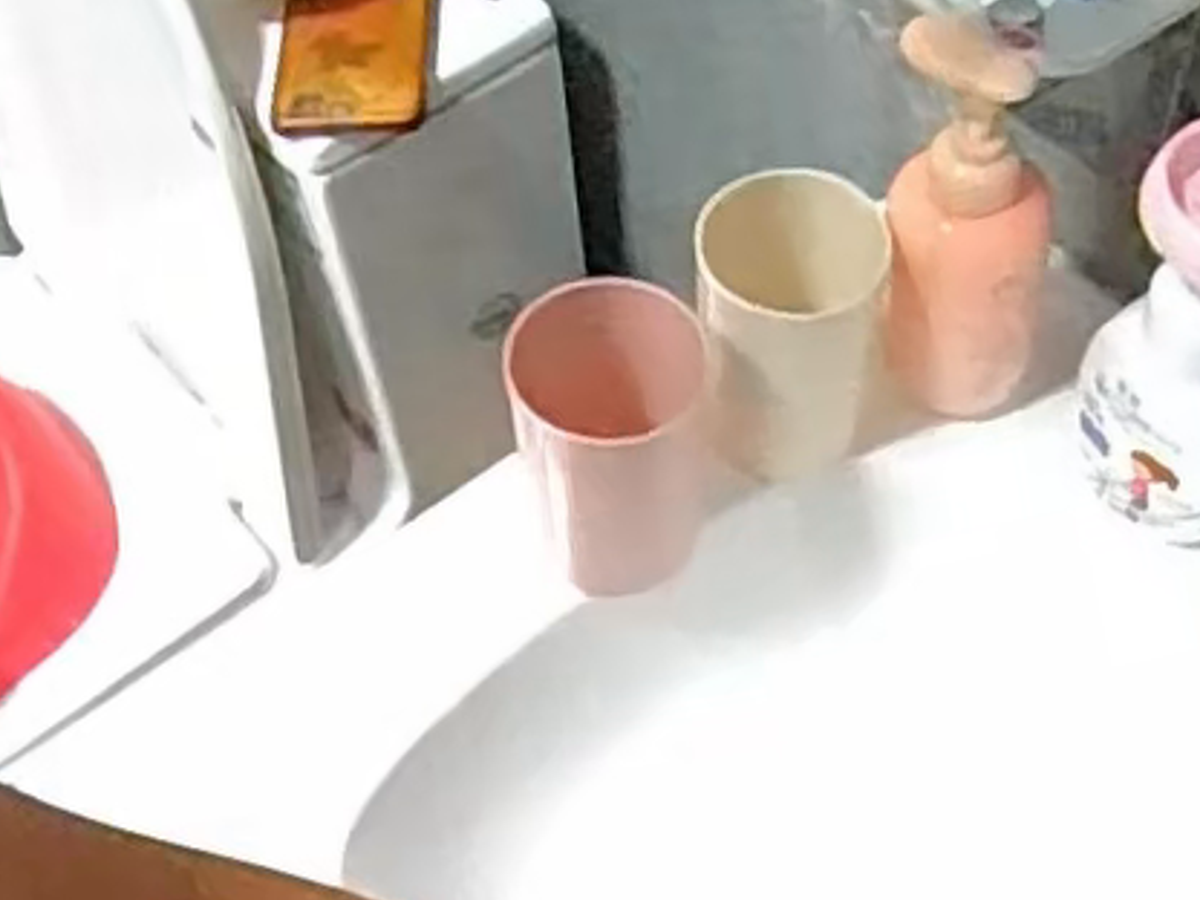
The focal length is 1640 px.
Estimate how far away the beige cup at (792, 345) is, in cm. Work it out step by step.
Opposite edges: (792, 169), (792, 482)
Real size: about 12.2 cm
Size in pixels = 482 - 169 = 313 px
Depth = focal length * real size / size in pixels = 1640 * 12.2 / 313 = 63.9 cm
